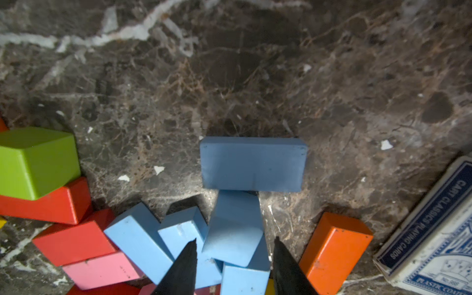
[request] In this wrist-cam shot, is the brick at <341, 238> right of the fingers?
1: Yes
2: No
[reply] 1
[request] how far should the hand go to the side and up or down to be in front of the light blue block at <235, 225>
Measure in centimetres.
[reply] 0.0 centimetres to the right and 1.2 centimetres up
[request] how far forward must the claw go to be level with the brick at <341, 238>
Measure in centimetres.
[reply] 1.3 centimetres
